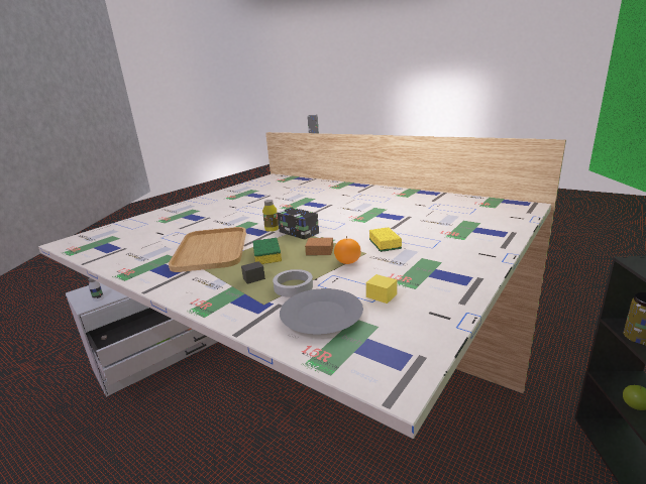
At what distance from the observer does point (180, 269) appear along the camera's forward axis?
3.533 feet

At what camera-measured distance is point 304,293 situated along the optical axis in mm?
898

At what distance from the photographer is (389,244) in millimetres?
1117

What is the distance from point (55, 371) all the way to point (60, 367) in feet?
0.106

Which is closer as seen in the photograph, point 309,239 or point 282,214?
point 309,239

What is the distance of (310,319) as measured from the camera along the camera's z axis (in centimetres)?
81.9

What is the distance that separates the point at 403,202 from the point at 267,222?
55.9cm

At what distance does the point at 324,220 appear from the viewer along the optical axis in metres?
1.408

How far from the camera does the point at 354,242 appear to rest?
103.6 cm

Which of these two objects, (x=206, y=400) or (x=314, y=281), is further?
(x=206, y=400)

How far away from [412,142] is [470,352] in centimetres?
100.3

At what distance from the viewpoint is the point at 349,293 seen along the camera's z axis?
2.896 feet

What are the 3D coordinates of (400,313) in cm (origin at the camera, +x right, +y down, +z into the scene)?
(16.3, 15.0, 82.6)

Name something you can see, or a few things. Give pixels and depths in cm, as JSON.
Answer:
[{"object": "block", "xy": [382, 288], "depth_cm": 85.7}, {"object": "box", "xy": [298, 223], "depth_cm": 123.7}, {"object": "bottle", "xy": [270, 216], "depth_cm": 131.5}, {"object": "plate", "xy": [321, 311], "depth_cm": 84.5}]

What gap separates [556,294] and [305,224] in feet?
6.588

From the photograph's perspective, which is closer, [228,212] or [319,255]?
[319,255]

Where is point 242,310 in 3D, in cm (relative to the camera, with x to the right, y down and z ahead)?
(-18.0, 15.3, 87.8)

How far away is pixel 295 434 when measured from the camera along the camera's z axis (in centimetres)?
161.8
